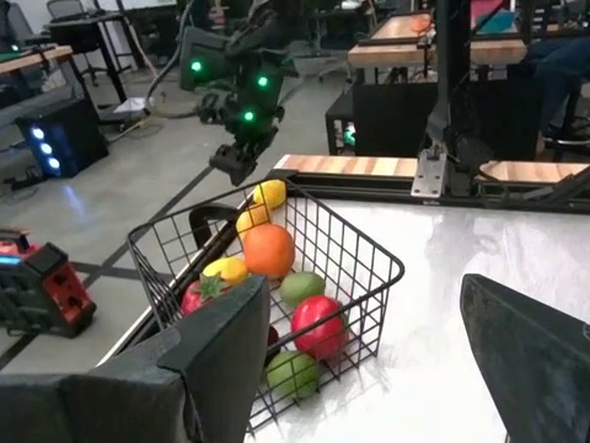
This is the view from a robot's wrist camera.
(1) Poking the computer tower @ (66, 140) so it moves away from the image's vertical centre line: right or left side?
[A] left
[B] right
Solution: B
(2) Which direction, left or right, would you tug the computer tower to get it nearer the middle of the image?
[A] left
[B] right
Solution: B
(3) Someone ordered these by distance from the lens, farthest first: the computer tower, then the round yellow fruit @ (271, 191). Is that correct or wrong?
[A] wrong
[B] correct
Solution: B
